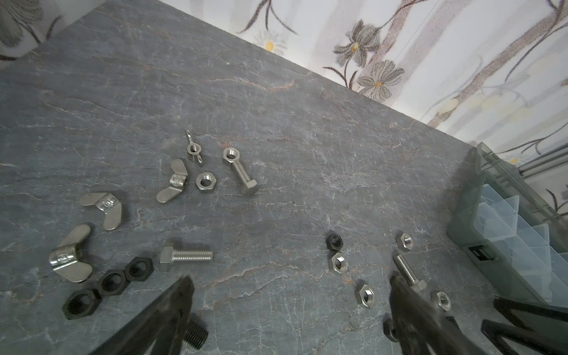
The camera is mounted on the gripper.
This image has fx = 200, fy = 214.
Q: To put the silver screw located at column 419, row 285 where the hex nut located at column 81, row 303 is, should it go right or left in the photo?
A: Left.
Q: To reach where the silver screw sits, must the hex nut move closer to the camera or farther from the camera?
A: Farther.
